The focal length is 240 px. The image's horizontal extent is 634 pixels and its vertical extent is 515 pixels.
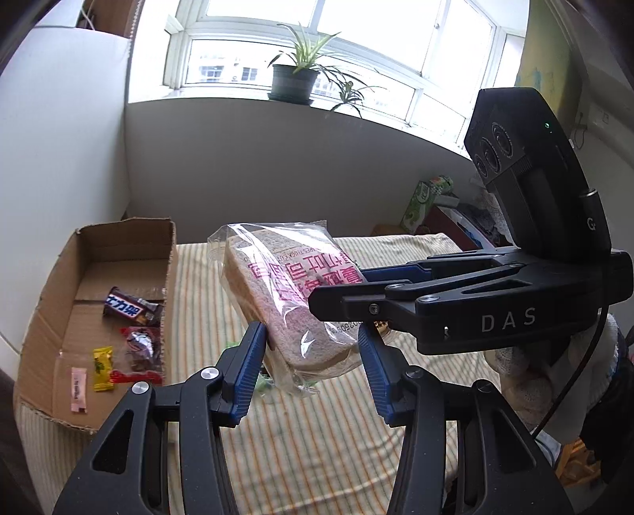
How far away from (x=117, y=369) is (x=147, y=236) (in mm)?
187

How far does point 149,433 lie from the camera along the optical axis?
0.146 feet

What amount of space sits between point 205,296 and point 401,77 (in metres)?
1.787

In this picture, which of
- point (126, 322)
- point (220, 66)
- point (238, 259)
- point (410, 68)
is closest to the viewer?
point (238, 259)

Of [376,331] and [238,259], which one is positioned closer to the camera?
[376,331]

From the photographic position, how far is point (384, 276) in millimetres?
159

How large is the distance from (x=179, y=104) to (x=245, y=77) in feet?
2.770

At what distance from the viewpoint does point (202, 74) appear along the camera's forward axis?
3.095 ft

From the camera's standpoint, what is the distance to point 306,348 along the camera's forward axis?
110 mm

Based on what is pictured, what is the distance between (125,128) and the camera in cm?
45.3

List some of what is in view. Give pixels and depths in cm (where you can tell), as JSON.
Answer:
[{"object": "chocolate bar", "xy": [133, 309], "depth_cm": 21.0}, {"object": "cardboard box", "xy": [56, 277]}, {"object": "red-topped clear packet", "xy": [139, 353]}, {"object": "yellow sweet", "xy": [102, 369]}, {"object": "pink sachet", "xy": [78, 390]}]

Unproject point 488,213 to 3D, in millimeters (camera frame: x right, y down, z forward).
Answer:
(938, -266, 1033)

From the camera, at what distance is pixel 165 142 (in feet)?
1.766

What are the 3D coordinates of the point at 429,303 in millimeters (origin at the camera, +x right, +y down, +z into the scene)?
(35, 12, 66)

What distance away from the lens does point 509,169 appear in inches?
3.17

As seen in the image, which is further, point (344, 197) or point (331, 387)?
point (344, 197)

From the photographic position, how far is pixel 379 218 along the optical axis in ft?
3.367

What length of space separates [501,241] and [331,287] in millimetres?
1323
